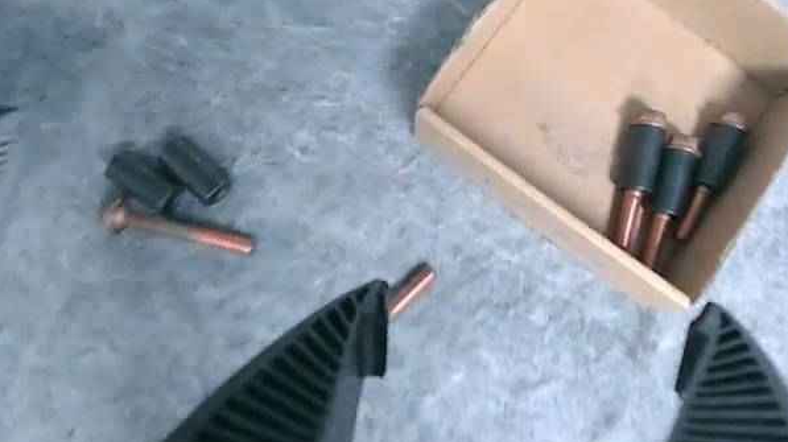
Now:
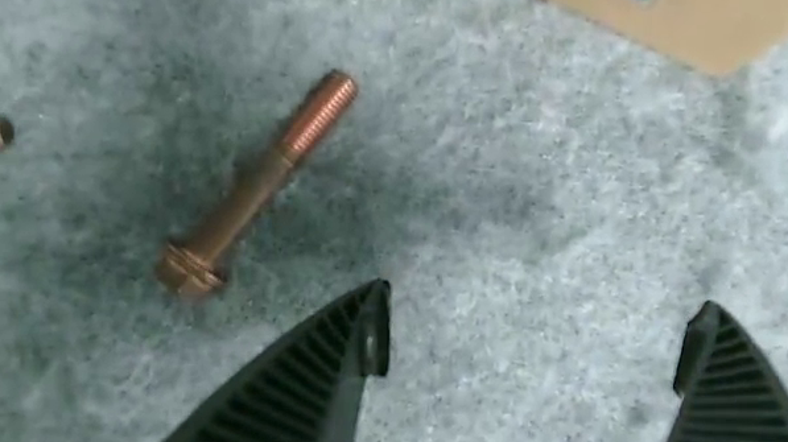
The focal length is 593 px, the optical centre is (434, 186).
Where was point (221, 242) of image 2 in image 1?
hidden
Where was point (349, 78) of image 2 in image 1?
[432, 269]
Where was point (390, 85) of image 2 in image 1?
[454, 276]
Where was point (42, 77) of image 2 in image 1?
[266, 241]
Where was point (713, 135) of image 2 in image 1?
[631, 338]
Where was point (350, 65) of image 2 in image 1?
[433, 261]
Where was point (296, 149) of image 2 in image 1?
[398, 309]
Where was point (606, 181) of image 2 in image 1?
[565, 355]
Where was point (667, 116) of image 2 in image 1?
[606, 322]
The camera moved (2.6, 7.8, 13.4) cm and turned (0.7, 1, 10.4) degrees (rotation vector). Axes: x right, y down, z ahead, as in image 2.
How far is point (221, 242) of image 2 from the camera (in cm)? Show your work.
Same point in image 1: hidden, so can't triangulate
Depth ≈ 15.7 cm
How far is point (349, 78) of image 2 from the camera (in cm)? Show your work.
Same point in image 1: (432, 269)
Lens distortion: small
Without the rotation = (432, 269) rotated by (-0.7, -1, -10.4) degrees = (437, 276)
Disparity in y = 276 − 78 = 198 px
Pixels from centre = 276 − 186 = 90 px
Depth = (focal length × move down − pixels from centre × move ahead) / disparity = (593 × 7.8 − 90 × 13.4) / 198 = (4625.4 − 1206) / 198 = 3419.4 / 198 = 17.3 cm
